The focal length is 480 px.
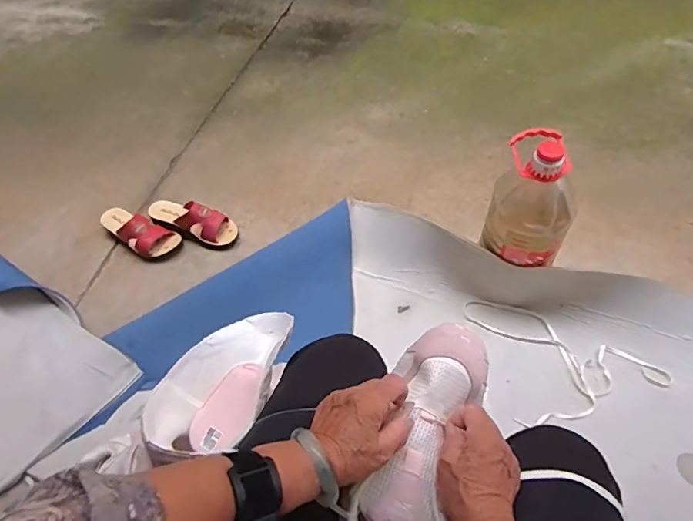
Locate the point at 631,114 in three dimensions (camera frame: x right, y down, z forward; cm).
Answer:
(82.9, -42.5, 138.9)

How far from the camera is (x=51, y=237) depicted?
116.9 cm

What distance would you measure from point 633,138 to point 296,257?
1.009 meters

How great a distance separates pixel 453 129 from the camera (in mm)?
1366

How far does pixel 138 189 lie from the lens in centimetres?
125.2

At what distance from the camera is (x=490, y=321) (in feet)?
3.206

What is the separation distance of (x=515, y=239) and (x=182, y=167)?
0.900 metres

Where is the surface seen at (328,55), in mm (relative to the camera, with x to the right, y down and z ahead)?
(-61, -688, 1606)

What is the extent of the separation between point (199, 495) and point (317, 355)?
22.7cm

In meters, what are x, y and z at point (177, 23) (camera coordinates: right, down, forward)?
(-0.634, -0.888, 1.788)

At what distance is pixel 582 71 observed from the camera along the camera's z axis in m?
1.552

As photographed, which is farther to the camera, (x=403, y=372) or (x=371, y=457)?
(x=403, y=372)

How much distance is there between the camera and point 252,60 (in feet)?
5.339

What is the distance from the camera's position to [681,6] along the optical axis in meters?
1.688

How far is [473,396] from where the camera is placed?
480 mm

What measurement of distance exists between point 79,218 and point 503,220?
39.75 inches

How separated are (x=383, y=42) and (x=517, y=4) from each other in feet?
1.916

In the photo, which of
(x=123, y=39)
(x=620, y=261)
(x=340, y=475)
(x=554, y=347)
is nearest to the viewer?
(x=340, y=475)

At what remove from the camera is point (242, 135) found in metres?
1.374

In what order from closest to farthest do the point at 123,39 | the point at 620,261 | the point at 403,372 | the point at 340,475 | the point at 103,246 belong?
1. the point at 340,475
2. the point at 403,372
3. the point at 620,261
4. the point at 103,246
5. the point at 123,39

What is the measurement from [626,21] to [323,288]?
152.9cm

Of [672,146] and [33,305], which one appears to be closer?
[33,305]

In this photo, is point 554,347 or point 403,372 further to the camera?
point 554,347
